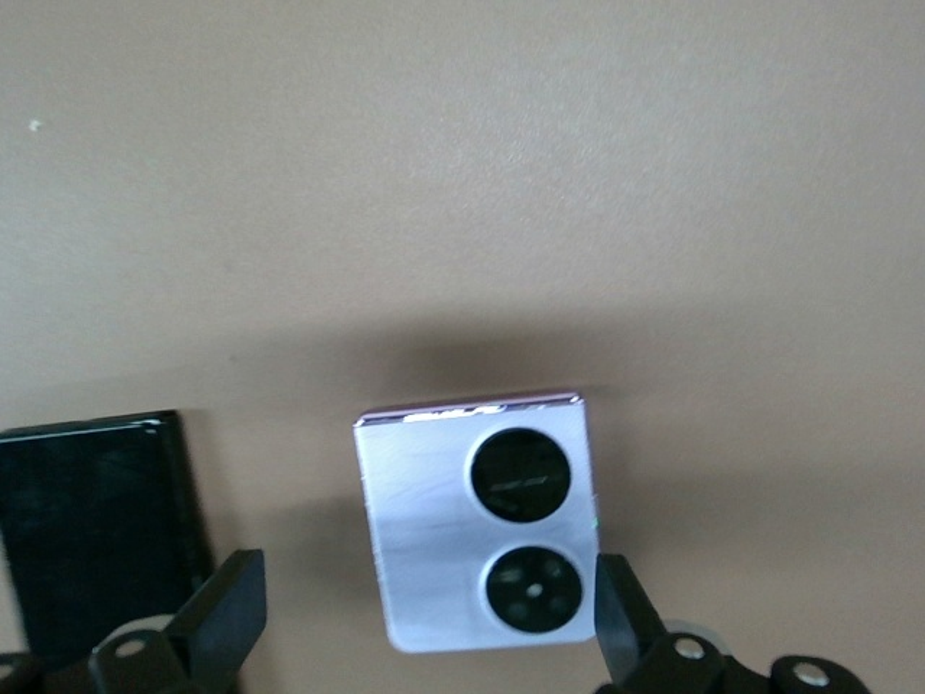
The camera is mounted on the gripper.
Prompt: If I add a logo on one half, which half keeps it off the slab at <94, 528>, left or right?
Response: right

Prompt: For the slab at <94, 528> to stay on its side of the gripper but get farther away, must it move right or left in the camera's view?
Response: left

